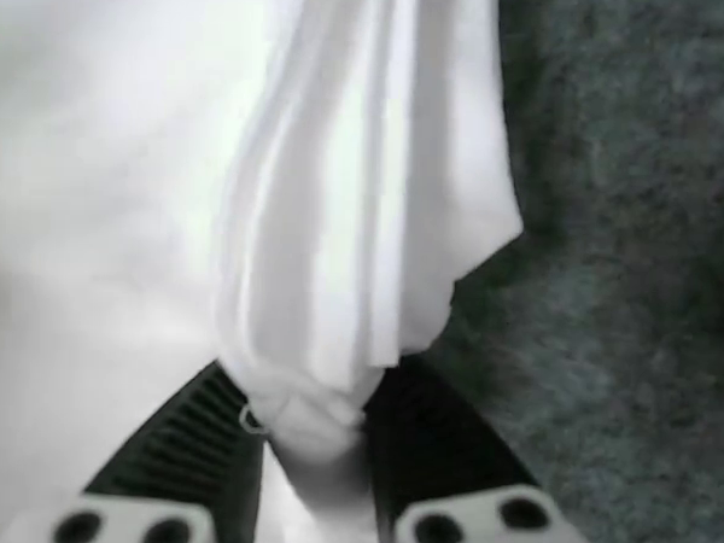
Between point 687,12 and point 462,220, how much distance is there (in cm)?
5.1

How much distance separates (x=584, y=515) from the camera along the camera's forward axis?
13.1 centimetres

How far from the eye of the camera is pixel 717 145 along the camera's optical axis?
100mm

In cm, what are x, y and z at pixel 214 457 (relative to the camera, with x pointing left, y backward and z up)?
(2.4, -8.9, -3.0)

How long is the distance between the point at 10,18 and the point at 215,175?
0.045m

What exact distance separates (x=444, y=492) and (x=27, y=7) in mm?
108

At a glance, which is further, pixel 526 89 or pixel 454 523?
pixel 526 89

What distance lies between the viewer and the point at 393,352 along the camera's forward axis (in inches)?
4.30

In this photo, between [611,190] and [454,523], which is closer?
[454,523]

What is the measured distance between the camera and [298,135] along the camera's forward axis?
0.094m

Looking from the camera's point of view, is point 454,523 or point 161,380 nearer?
point 454,523

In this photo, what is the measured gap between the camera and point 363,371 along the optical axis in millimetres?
108

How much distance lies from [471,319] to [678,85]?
0.057 metres

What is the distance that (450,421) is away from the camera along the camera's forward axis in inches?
3.84

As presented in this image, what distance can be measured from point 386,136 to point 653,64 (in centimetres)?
4.8

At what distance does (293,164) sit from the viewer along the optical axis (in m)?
0.096

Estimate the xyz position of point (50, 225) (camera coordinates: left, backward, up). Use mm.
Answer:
(64, -112, 10)

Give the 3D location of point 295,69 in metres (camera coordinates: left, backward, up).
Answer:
(0.011, -0.091, 0.034)

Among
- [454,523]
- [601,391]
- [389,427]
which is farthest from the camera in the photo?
[601,391]

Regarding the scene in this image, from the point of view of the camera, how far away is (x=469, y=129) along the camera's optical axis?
0.092 m

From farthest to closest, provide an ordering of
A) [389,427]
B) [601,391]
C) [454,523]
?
[601,391]
[389,427]
[454,523]

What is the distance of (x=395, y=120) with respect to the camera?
0.092 m
